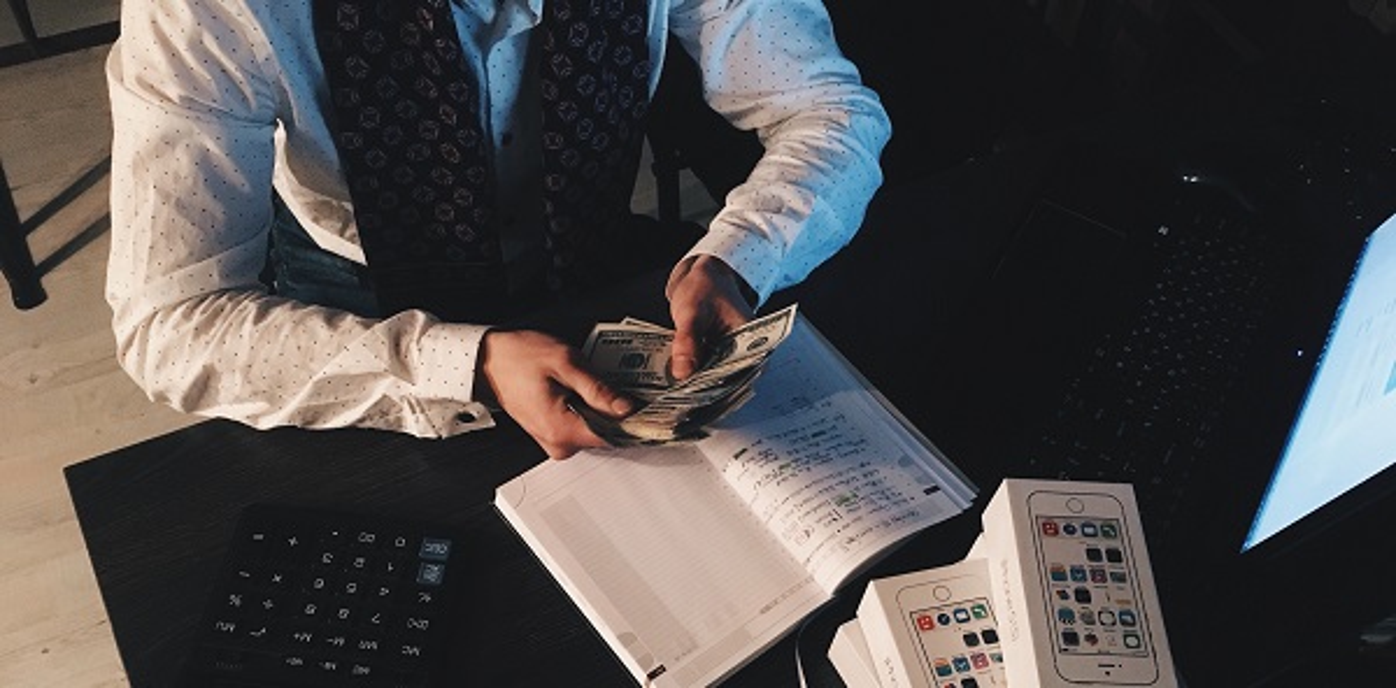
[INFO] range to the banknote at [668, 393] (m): 1.26
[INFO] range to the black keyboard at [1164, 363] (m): 1.42
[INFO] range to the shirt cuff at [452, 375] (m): 1.33
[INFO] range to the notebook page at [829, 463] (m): 1.31
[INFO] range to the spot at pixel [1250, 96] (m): 1.66
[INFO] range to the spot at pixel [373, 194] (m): 1.50
